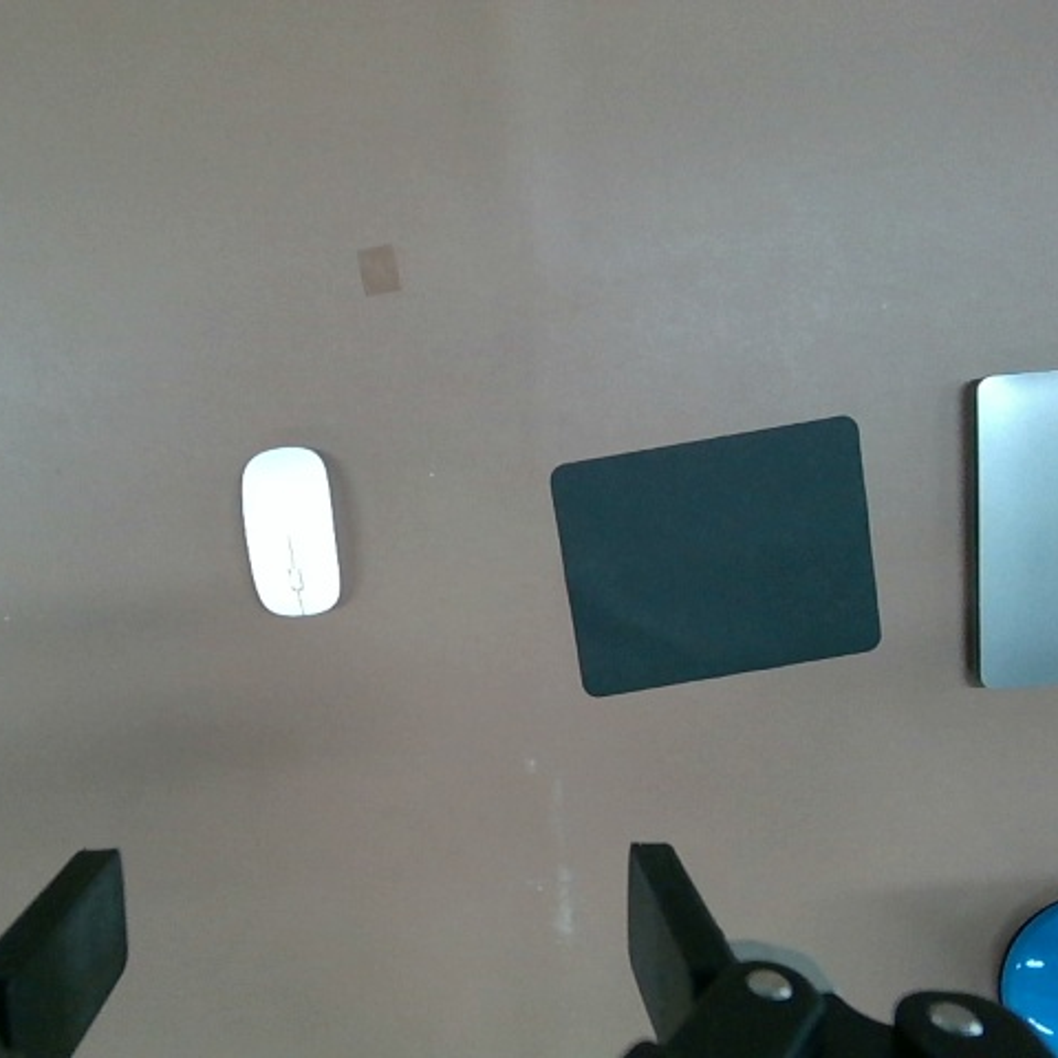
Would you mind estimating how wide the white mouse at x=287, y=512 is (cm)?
5.7 cm
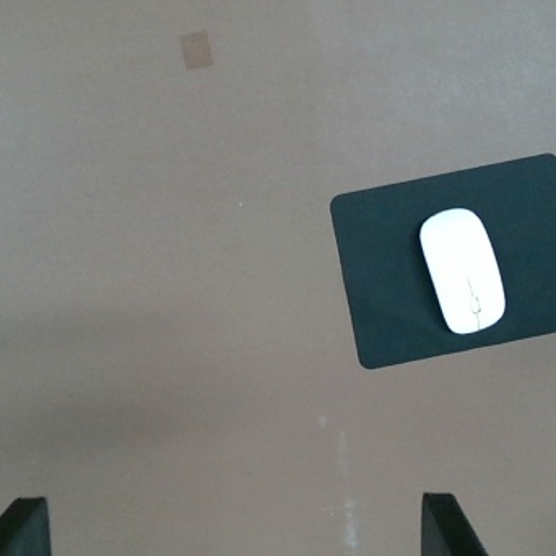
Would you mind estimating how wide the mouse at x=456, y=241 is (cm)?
5.8 cm
